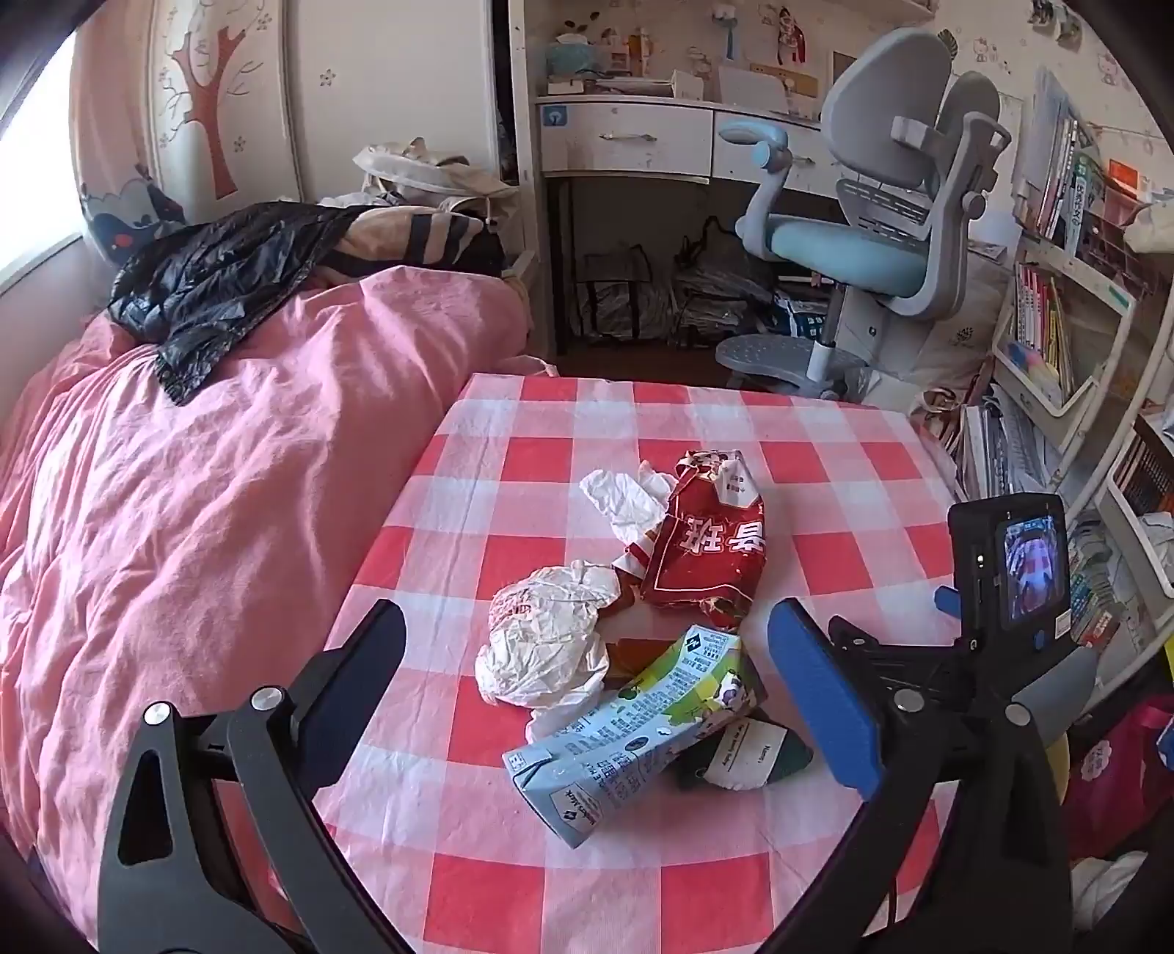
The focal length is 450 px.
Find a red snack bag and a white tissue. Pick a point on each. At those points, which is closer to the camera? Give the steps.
Red snack bag: pixel (706, 555), depth ≈ 29.2 cm
White tissue: pixel (629, 501), depth ≈ 32.7 cm
Compare the depths: 29.2 < 32.7
Closer: red snack bag
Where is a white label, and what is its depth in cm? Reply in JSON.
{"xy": [748, 750], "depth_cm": 18.0}
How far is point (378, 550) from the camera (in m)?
0.30
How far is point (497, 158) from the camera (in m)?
0.85
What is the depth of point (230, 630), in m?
0.21
